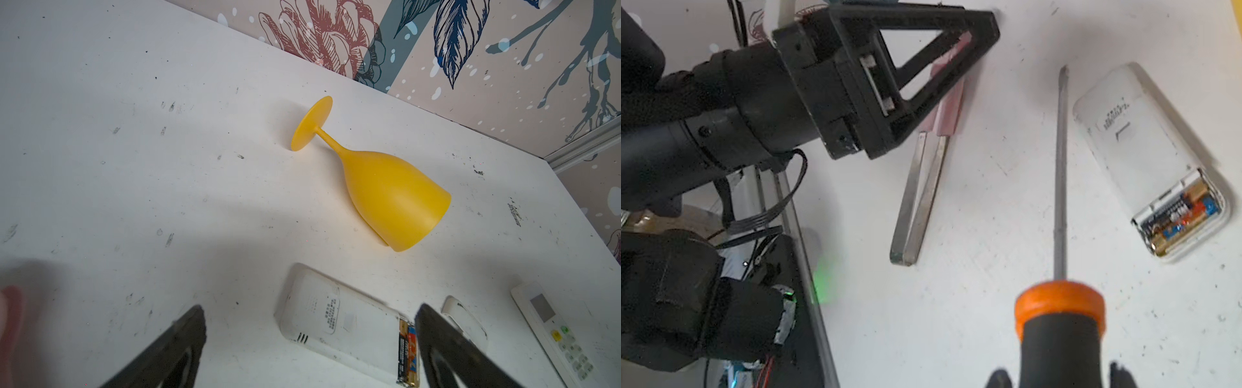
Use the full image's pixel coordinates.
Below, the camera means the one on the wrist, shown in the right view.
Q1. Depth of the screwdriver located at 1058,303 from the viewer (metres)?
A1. That's 0.090 m.

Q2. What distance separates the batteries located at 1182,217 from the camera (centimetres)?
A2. 24.4 cm.

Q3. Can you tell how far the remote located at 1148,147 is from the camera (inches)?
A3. The camera is 10.6 in from the remote located at 1148,147.

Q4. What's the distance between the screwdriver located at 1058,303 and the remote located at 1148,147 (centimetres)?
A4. Approximately 21.5 cm.

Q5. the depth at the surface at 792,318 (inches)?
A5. The surface at 792,318 sits about 20.0 in away.

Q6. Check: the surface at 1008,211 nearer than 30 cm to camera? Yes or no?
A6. No.

